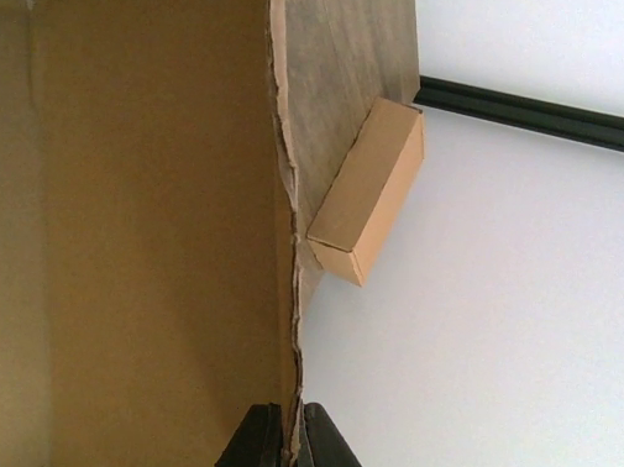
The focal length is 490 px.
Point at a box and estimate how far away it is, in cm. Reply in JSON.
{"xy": [350, 226], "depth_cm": 48.6}
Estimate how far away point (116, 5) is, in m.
0.136
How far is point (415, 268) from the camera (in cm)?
61.2
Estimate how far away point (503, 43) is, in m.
0.572
